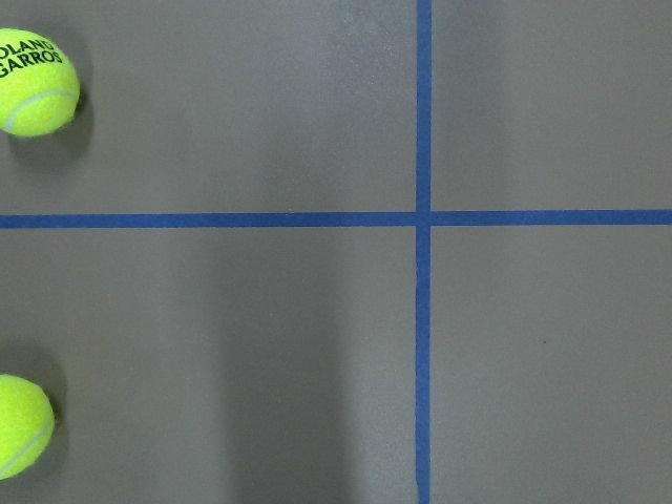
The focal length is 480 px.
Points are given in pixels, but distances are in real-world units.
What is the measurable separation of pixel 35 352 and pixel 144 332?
0.284 ft

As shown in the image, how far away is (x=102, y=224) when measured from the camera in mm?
356

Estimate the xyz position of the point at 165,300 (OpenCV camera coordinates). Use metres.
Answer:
(-0.124, 0.037, 0.353)

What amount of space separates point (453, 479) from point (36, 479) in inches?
12.09

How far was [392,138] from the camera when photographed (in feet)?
1.107

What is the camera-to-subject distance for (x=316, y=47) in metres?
0.342

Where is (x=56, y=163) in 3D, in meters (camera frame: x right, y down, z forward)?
(-0.208, -0.065, 0.359)

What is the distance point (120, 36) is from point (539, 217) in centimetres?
32.6

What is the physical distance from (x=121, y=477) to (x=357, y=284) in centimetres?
22.6

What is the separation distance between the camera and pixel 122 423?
1.167ft

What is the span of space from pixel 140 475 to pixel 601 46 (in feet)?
1.451

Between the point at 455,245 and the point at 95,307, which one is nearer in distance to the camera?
the point at 455,245

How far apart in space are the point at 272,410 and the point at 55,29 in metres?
0.322

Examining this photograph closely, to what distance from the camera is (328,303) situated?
0.343 meters

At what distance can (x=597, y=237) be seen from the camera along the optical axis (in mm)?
326

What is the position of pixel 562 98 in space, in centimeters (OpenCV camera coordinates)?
(15.3, -10.3, 32.7)

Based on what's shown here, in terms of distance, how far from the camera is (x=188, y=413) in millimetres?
352

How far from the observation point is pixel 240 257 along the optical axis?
348 millimetres

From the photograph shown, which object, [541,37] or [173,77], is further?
[173,77]

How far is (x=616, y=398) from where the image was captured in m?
0.325
